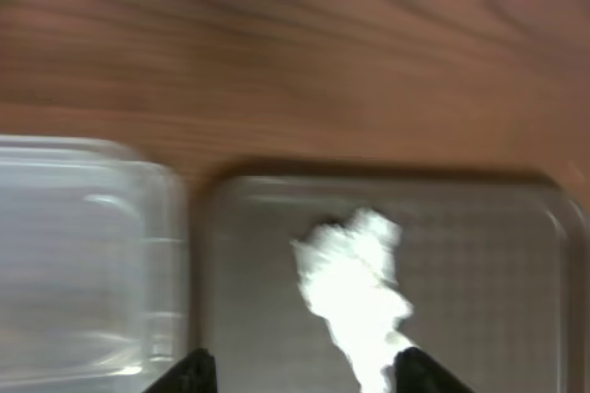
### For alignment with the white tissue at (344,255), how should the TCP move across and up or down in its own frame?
The gripper should go 28mm to the right and 64mm down.

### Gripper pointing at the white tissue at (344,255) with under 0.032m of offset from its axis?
no

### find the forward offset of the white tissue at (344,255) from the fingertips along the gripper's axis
That'd be 163mm.

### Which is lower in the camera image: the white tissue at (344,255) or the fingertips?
The fingertips are lower in the camera image.

